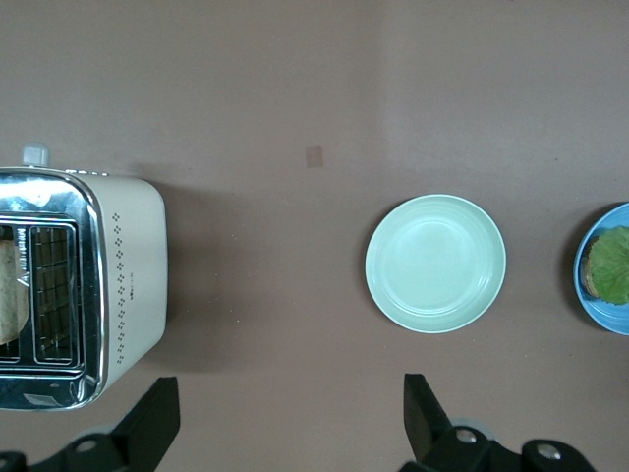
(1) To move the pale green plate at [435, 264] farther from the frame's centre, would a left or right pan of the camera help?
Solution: left
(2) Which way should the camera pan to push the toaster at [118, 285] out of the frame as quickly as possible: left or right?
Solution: right
